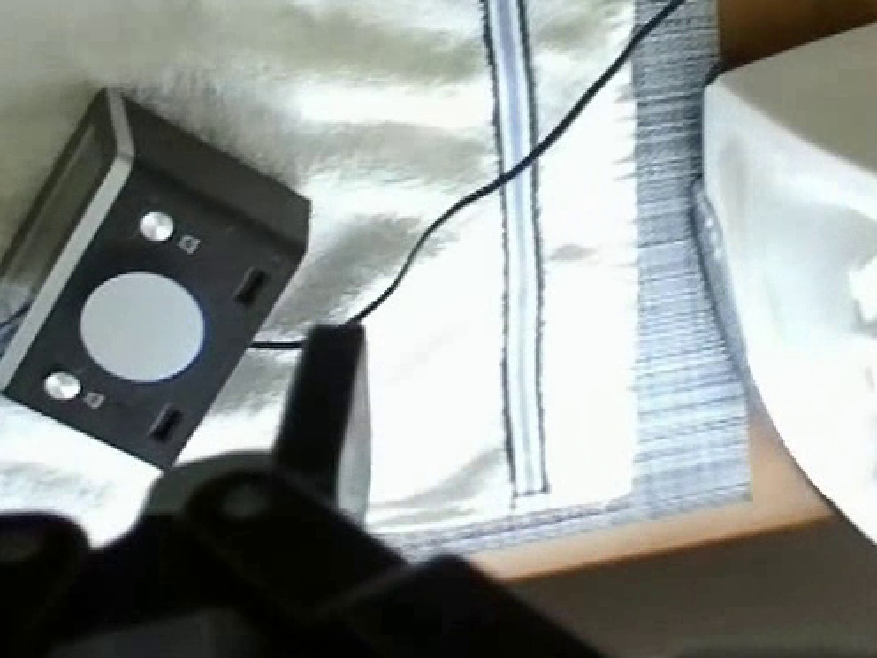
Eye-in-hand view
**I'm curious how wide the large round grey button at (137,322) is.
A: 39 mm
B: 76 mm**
A

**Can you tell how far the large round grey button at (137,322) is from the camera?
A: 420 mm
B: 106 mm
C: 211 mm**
A

